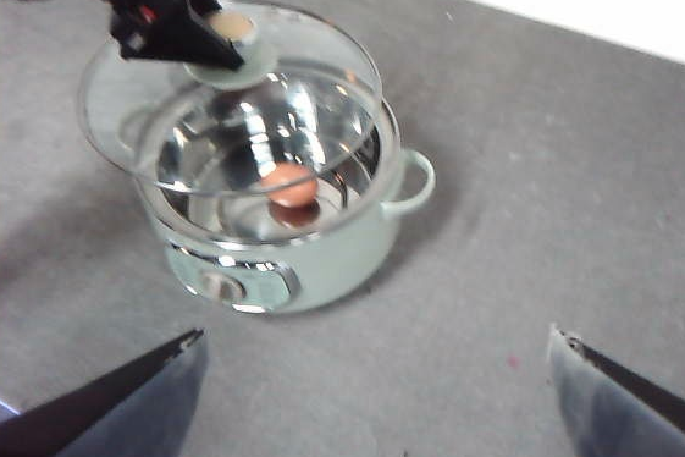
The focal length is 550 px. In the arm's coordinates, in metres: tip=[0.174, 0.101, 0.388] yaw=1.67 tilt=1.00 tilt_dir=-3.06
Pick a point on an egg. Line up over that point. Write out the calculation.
Egg: at (288, 186)
Going straight down, the gripper lands: below the image
Offset right in the image ≈ -0.081 m
Offset up in the image ≈ 0.271 m
Image right, in the arm's axes = (cos(yaw), sin(yaw)) = (cos(1.67), sin(1.67)) = (-0.099, 0.995)
Image up, in the arm's axes = (-sin(yaw), cos(yaw)) = (-0.995, -0.099)
Move = offset right · image right + offset up · image up = -0.081 · (-0.099, 0.995) + 0.271 · (-0.995, -0.099) = (-0.262, -0.107) m
New position = tip + move = (0.174, 0.101) + (-0.262, -0.107) = (-0.088, -0.006) m
Distance to move = √((-0.262)² + (-0.107)²) = 0.283 m
Lined up to begin with (within 0.02 m)? 0.283 ≥ 0.02, so no
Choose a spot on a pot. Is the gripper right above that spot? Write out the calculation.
Pot: at (293, 253)
Going straight down, the gripper lands: below the image
Offset right in the image ≈ -0.067 m
Offset up in the image ≈ 0.195 m
Image right, in the arm's axes = (cos(yaw), sin(yaw)) = (cos(1.67), sin(1.67)) = (-0.099, 0.995)
Image up, in the arm's axes = (-sin(yaw), cos(yaw)) = (-0.995, -0.099)
Move = offset right · image right + offset up · image up = -0.067 · (-0.099, 0.995) + 0.195 · (-0.995, -0.099) = (-0.187, -0.086) m
New position = tip + move = (0.174, 0.101) + (-0.187, -0.086) = (-0.013, 0.015) m
Distance to move = √((-0.187)² + (-0.086)²) = 0.206 m
Lined up (within 0.02 m)? 0.206 ≥ 0.02, so no
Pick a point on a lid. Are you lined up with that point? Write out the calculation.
Lid: at (232, 81)
Going straight down, the gripper lands: below the image
Offset right in the image ≈ -0.137 m
Offset up in the image ≈ 0.359 m
Image right, in the arm's axes = (cos(yaw), sin(yaw)) = (cos(1.67), sin(1.67)) = (-0.099, 0.995)
Image up, in the arm's axes = (-sin(yaw), cos(yaw)) = (-0.995, -0.099)
Move = offset right · image right + offset up · image up = -0.137 · (-0.099, 0.995) + 0.359 · (-0.995, -0.099) = (-0.344, -0.172) m
New position = tip + move = (0.174, 0.101) + (-0.344, -0.172) = (-0.170, -0.071) m
Distance to move = √((-0.344)² + (-0.172)²) = 0.385 m
Lined up (within 0.02 m)? 0.385 ≥ 0.02, so no
